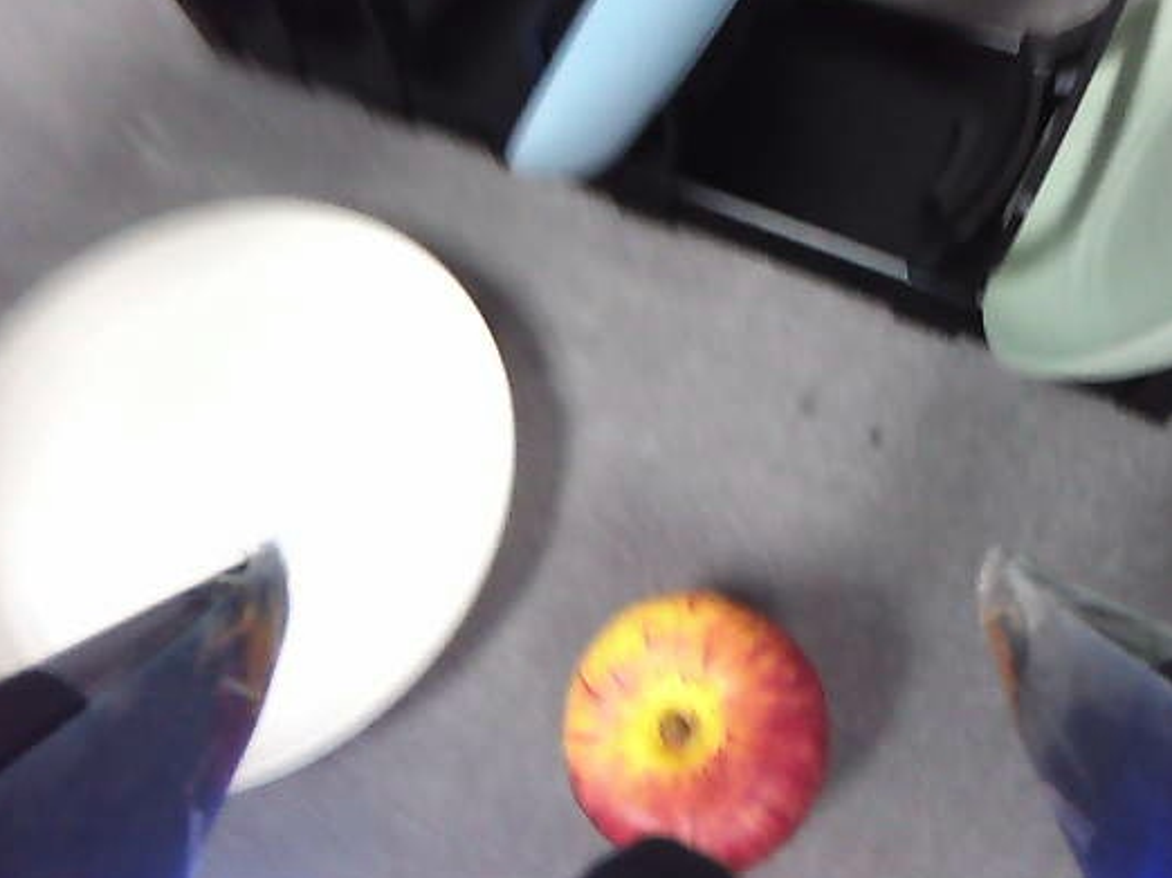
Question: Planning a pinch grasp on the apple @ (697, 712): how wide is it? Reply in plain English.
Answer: To grasp the apple @ (697, 712), the gripper must open about 66 mm.

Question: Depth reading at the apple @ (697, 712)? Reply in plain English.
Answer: Seen from the camera, the apple @ (697, 712) lies at a depth of 250 mm.

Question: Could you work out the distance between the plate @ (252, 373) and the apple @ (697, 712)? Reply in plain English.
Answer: Going straight from the plate @ (252, 373) to the apple @ (697, 712) covers 209 mm.

